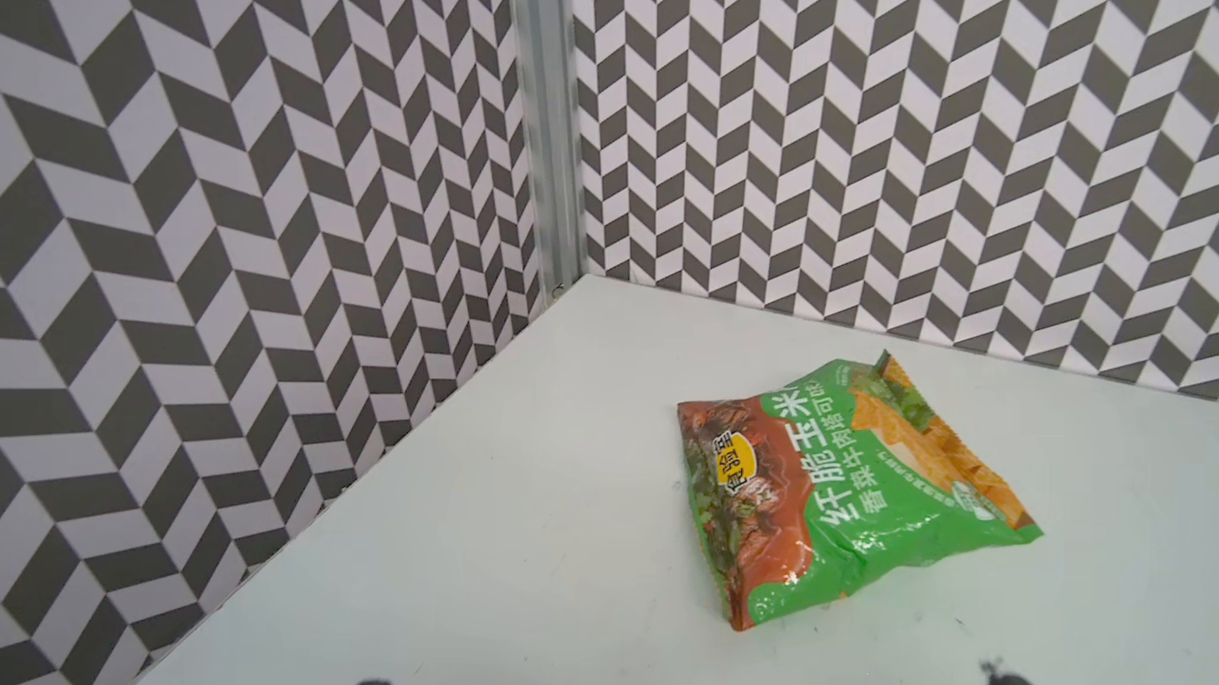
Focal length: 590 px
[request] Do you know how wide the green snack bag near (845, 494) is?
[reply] around 133 mm
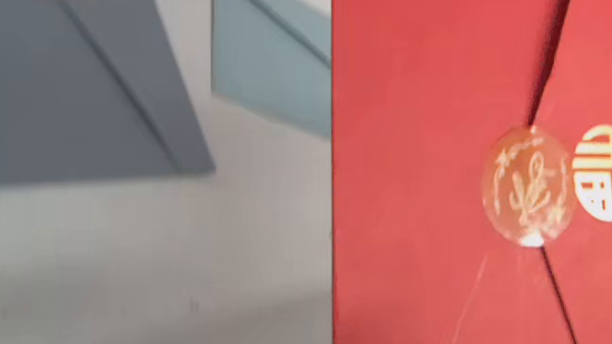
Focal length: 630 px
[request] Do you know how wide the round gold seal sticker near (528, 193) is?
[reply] around 26 mm
